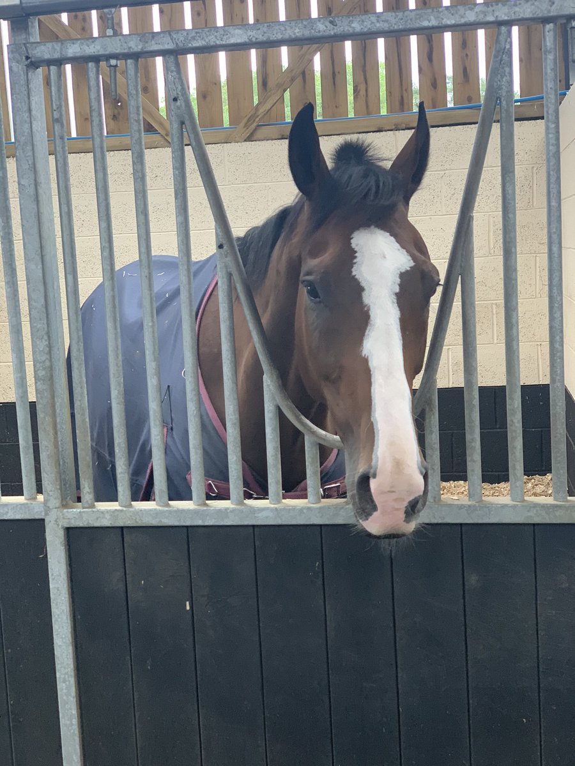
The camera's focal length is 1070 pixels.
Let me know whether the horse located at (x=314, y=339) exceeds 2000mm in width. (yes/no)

no

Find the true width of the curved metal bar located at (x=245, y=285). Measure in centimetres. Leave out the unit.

55.6

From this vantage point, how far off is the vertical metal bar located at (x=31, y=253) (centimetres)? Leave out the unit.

208.2

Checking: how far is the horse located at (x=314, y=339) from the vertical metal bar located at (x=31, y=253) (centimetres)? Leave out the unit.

57.2

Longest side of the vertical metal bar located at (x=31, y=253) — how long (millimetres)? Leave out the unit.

940

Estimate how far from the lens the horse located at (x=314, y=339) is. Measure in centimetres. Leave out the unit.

207.7

